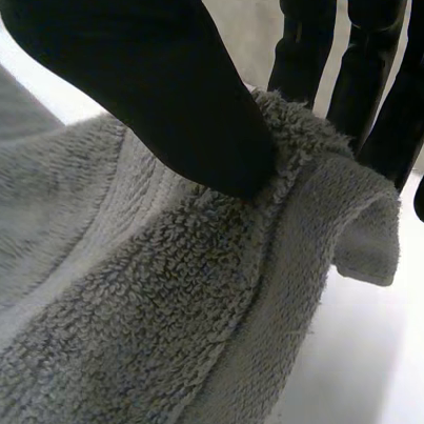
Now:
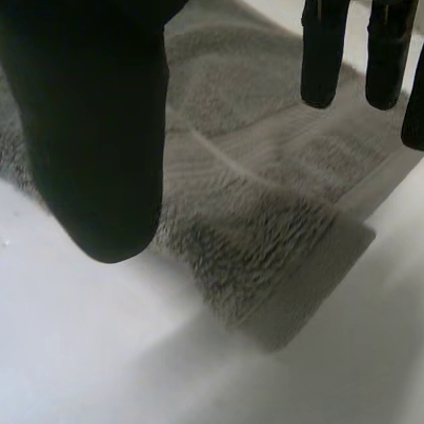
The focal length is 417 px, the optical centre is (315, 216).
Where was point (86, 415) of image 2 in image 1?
out of view
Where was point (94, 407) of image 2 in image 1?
out of view
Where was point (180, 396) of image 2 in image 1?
out of view
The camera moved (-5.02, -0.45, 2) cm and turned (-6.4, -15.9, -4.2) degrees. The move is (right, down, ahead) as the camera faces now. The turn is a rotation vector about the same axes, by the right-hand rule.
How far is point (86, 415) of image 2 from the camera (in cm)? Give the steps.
Same point in image 1: out of view, so can't triangulate
Depth by eye ≈ 14.6 cm
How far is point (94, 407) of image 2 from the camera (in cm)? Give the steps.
Same point in image 1: out of view, so can't triangulate
Depth by eye ≈ 14.9 cm
